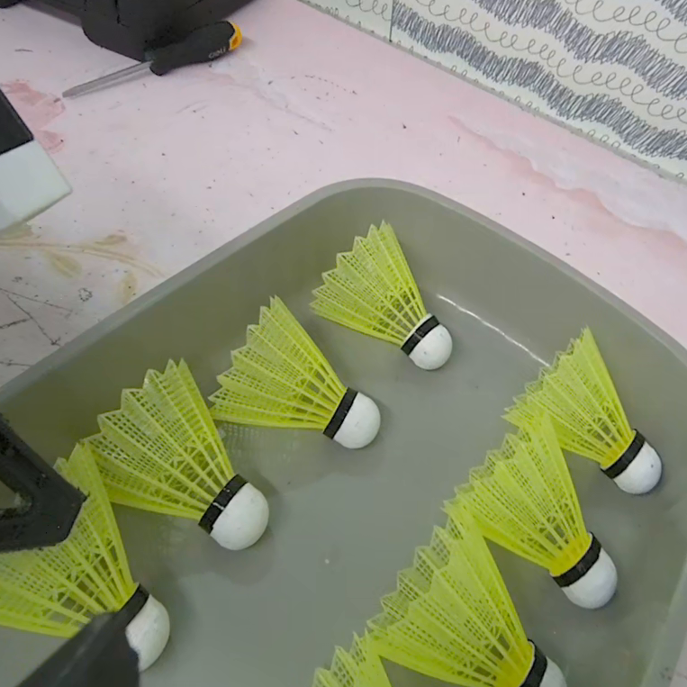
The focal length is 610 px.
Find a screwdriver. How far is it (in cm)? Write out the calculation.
Pixel: (212, 41)
Edges: (62, 98), (239, 31)
Apparent size = √((239 − 62)² + (98 − 31)²) = 189 px
Actual size ≈ 15.7 cm
Distance from the camera = focal length × actual size / apparent size = 610 × 15.7 / 189 = 50.7 cm
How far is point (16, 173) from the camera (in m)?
0.20
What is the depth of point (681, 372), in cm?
30.5
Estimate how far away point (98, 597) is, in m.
0.23
